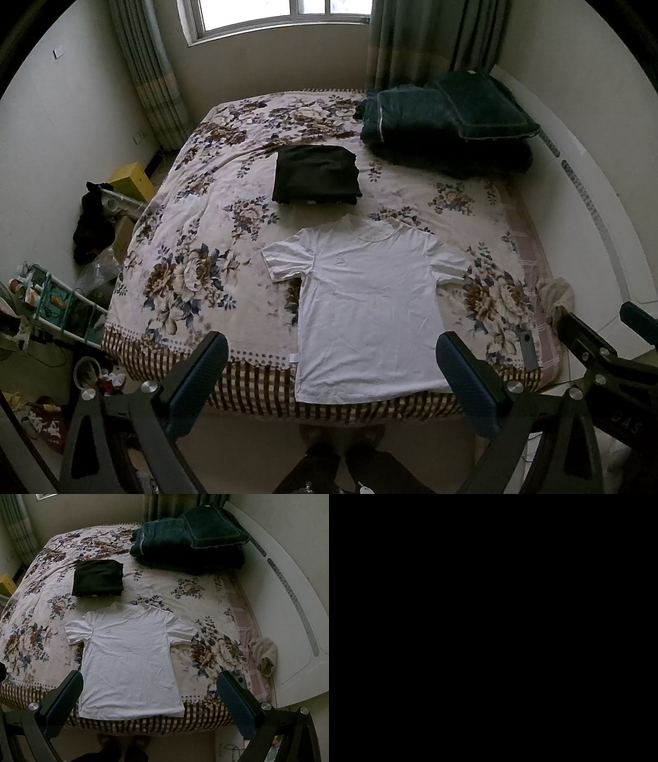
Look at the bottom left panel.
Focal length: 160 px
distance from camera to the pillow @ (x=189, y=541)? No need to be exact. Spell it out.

ninety-six centimetres

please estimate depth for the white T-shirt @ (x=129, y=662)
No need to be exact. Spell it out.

seventy-seven centimetres

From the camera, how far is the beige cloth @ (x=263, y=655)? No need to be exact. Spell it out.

eighty-three centimetres

